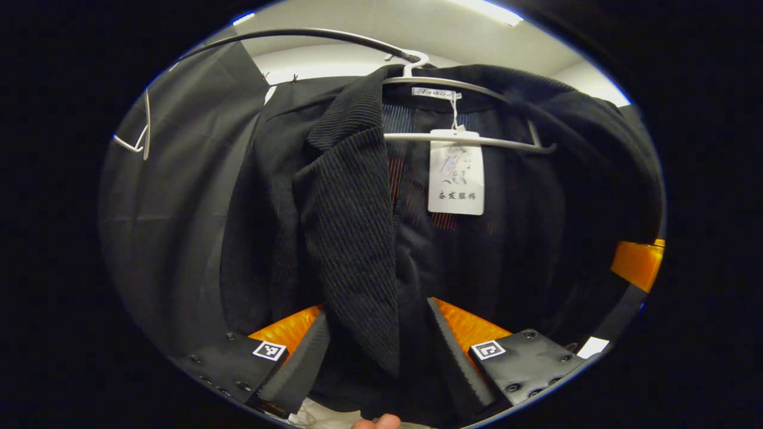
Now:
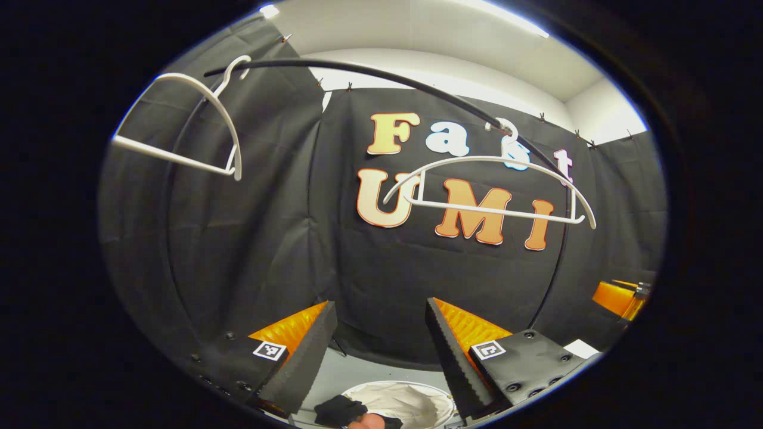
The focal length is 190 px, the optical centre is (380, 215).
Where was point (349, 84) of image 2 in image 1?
[294, 77]
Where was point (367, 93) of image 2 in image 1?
[311, 84]
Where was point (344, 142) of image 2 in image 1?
hidden
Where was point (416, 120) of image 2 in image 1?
hidden
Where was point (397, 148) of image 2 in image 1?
hidden
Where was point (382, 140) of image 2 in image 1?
hidden
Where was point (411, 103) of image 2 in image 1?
hidden
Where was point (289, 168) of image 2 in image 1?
[222, 161]
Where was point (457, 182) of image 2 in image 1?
hidden
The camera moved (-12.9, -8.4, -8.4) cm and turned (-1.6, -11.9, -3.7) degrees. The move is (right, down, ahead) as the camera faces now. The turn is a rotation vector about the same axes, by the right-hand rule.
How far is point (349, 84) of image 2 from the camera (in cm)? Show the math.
In image 1: (294, 77)
Lens distortion: too large to triangulate
Estimated depth ≈ 99.9 cm
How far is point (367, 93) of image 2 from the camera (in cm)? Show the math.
In image 1: (311, 84)
Lens distortion: too large to triangulate
Estimated depth ≈ 98.9 cm
